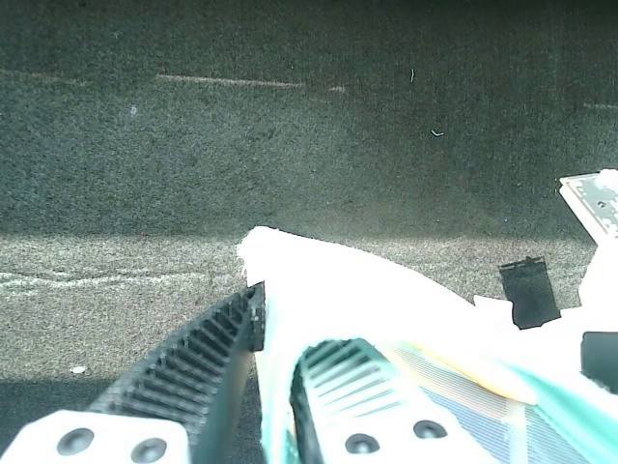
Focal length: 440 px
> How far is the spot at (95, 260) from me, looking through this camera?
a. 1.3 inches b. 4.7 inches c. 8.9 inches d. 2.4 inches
c
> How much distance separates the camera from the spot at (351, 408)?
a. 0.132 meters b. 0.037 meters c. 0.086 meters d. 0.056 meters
c
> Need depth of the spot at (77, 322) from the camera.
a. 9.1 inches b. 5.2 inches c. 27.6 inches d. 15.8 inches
a
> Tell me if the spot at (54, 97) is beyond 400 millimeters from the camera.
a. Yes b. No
b
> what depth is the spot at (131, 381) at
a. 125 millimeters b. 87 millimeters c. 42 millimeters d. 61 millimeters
b
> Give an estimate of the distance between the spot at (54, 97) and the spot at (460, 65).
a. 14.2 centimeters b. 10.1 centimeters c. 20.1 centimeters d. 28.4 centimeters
c
